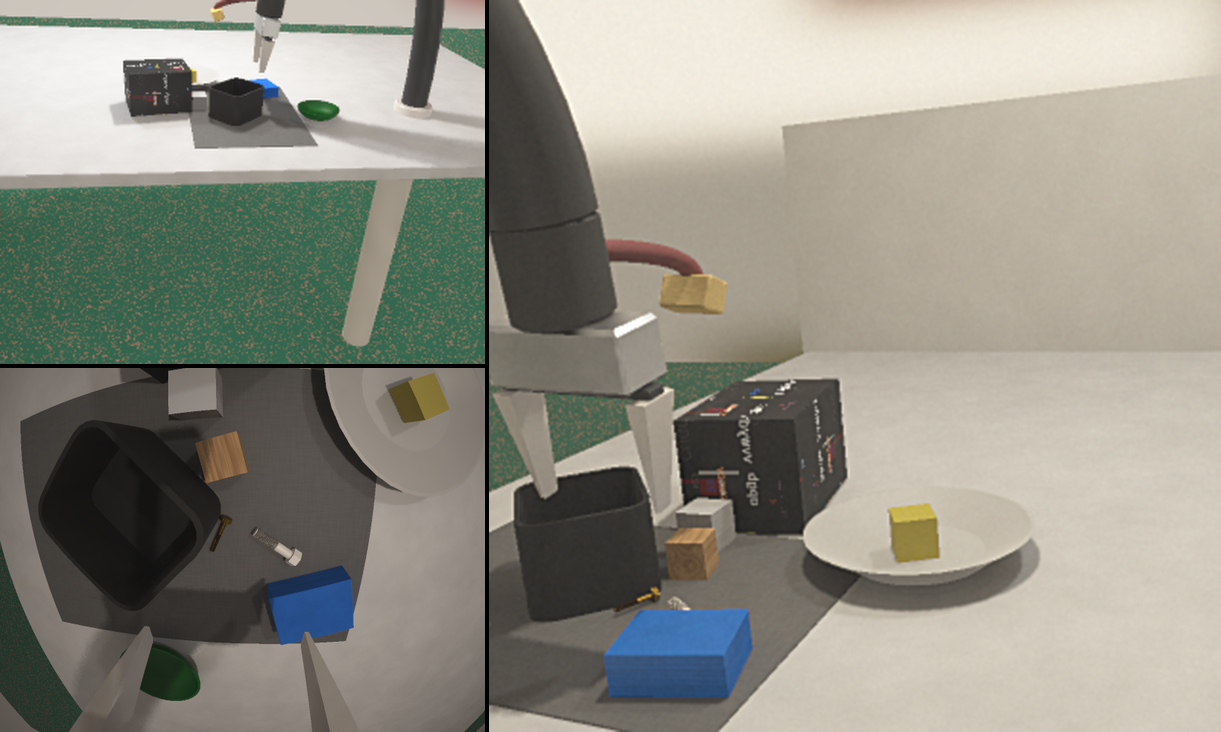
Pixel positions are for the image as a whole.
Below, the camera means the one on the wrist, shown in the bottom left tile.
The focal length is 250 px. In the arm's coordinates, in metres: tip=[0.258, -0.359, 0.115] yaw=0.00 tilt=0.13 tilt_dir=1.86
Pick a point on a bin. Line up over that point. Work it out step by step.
Bin: pixel (126, 510)
Spot straight below the gripper: (237, 568)
Offset right in the picture ≈ -0.097 m
Offset up in the picture ≈ 0.051 m
Picture right, in the arm's axes = (cos(yaw), sin(yaw)) = (cos(0.00), sin(0.00)) = (1.000, 0.000)
Picture up, in the arm's axes = (-sin(yaw), cos(yaw)) = (0.000, 1.000)
Move = offset right × picture right + offset up × picture up = -0.097 × (1.000, 0.000) + 0.051 × (0.000, 1.000) = (-0.097, 0.051) m
Target = tip + move = (0.258, -0.359) + (-0.097, 0.051) = (0.161, -0.308) m
Length of the move = √((-0.097)² + 0.051²) = 0.110 m
Lined up before moving (within 0.02 m)? 0.110 ≥ 0.02, so no
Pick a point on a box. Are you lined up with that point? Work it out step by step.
Box: pixel (312, 605)
Spot straight below the gripper: (237, 568)
Offset right in the picture ≈ 0.064 m
Offset up in the picture ≈ -0.018 m
Picture right, in the arm's axes = (cos(yaw), sin(yaw)) = (cos(0.00), sin(0.00)) = (1.000, 0.000)
Picture up, in the arm's axes = (-sin(yaw), cos(yaw)) = (0.000, 1.000)
Move = offset right × picture right + offset up × picture up = 0.064 × (1.000, 0.000) + (-0.018) × (0.000, 1.000) = (0.064, -0.018) m
Target = tip + move = (0.258, -0.359) + (0.064, -0.018) = (0.322, -0.377) m
Length of the move = √(0.064² + (-0.018)²) = 0.066 m
Lined up (within 0.02 m)? 0.066 ≥ 0.02, so no
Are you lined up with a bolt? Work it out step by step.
Bolt: pixel (221, 530)
Spot straight below the gripper: (237, 568)
Offset right in the picture ≈ -0.012 m
Offset up in the picture ≈ 0.036 m
Picture right, in the arm's axes = (cos(yaw), sin(yaw)) = (cos(0.00), sin(0.00)) = (1.000, 0.000)
Picture up, in the arm's axes = (-sin(yaw), cos(yaw)) = (0.000, 1.000)
Move = offset right × picture right + offset up × picture up = -0.012 × (1.000, 0.000) + 0.036 × (0.000, 1.000) = (-0.012, 0.036) m
Target = tip + move = (0.258, -0.359) + (-0.012, 0.036) = (0.246, -0.323) m
Length of the move = √((-0.012)² + 0.036²) = 0.038 m
Lined up (within 0.02 m)? 0.038 ≥ 0.02, so no
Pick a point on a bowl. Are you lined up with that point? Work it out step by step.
Bowl: pixel (169, 675)
Spot straight below the gripper: (237, 568)
Offset right in the picture ≈ -0.083 m
Offset up in the picture ≈ -0.153 m
Picture right, in the arm's axes = (cos(yaw), sin(yaw)) = (cos(0.00), sin(0.00)) = (1.000, 0.000)
Picture up, in the arm's axes = (-sin(yaw), cos(yaw)) = (0.000, 1.000)
Move = offset right × picture right + offset up × picture up = -0.083 × (1.000, 0.000) + (-0.153) × (0.000, 1.000) = (-0.083, -0.153) m
Target = tip + move = (0.258, -0.359) + (-0.083, -0.153) = (0.175, -0.512) m
Length of the move = √((-0.083)² + (-0.153)²) = 0.174 m
Lined up (within 0.02 m)? 0.174 ≥ 0.02, so no
